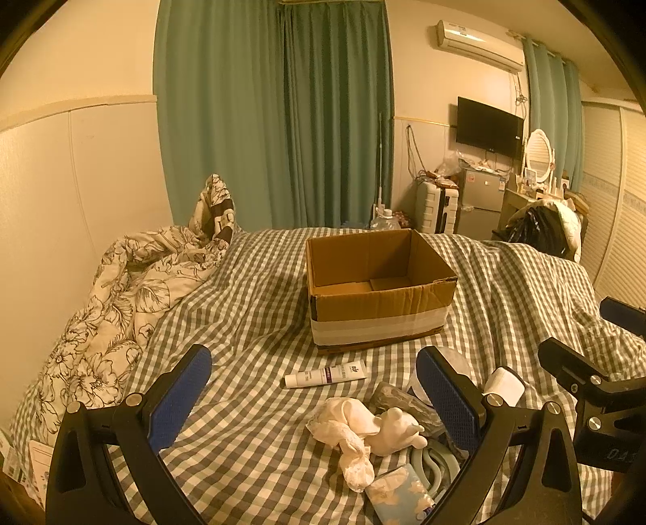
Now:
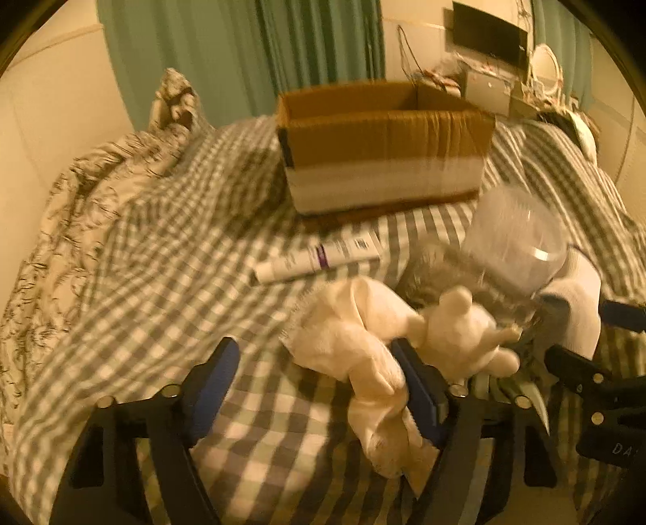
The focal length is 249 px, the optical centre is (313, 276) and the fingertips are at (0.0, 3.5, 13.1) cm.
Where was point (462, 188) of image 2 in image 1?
[429, 328]
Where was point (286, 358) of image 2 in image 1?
[308, 435]
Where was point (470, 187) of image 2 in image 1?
[435, 327]
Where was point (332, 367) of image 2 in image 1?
[330, 441]
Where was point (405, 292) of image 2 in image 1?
[374, 403]
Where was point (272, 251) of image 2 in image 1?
[295, 367]
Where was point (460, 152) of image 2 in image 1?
[427, 308]
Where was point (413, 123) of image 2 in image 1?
[395, 296]
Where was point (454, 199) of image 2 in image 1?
[422, 335]
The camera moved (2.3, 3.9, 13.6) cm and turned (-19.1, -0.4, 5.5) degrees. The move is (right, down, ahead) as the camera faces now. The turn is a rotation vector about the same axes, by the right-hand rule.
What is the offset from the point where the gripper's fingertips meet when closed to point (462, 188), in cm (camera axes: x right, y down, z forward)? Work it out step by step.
Match in image 1: (429, 328)
Lens distortion: too large to triangulate
Depth by eye ≈ 22.2 cm
Right of the camera ≈ 16.1 cm
Down from the camera ≈ -9.5 cm
From the fingertips = (right, down, depth) - fingertips = (16.1, -9.5, 22.2) - (0.0, 3.5, 13.1) = (16.1, -13.0, 9.1) cm
Is that point where the fingertips would close? no
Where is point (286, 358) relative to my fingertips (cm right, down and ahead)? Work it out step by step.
Match in image 1: (308, 435)
Lens distortion: too large to triangulate
Depth by eye ≈ 13.6 cm
Right of the camera ≈ -1.6 cm
Down from the camera ≈ 4.7 cm
From the fingertips = (right, down, depth) - fingertips = (-1.6, 4.7, 13.6) - (0.0, 3.5, 13.1) = (-1.6, 1.2, 0.5) cm
Is that point where the fingertips would close? maybe
